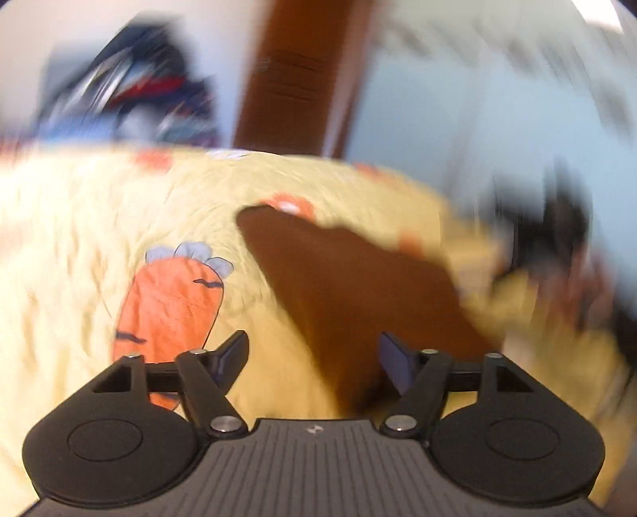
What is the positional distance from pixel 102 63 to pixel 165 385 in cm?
211.1

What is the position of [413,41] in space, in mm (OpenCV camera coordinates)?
(484, -1085, 1077)

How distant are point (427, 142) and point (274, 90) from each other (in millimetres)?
1704

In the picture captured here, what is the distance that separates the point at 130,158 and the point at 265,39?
7.069 ft

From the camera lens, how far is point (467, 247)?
535mm

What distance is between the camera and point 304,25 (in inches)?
77.35

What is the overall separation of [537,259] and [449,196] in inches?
34.00

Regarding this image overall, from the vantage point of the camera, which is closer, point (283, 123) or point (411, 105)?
point (411, 105)

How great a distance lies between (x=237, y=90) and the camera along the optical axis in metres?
2.121

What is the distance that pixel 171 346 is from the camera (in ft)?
0.651

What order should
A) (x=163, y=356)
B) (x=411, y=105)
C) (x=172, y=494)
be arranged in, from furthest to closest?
(x=411, y=105) → (x=163, y=356) → (x=172, y=494)

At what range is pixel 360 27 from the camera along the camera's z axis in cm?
204.5

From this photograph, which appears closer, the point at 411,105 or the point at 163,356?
the point at 163,356

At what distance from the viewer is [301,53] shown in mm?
2120

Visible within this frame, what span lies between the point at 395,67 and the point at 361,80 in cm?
26.8

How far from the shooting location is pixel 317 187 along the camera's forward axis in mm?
598

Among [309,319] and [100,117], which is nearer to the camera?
[309,319]

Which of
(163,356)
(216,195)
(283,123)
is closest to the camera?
(163,356)

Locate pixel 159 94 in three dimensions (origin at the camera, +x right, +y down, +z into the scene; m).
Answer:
(-0.996, -1.112, 1.518)

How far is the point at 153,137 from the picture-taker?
1.636m

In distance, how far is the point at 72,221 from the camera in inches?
11.24

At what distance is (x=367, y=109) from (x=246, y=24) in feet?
4.670

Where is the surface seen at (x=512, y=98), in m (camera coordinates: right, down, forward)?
(0.668, -0.562, 0.720)
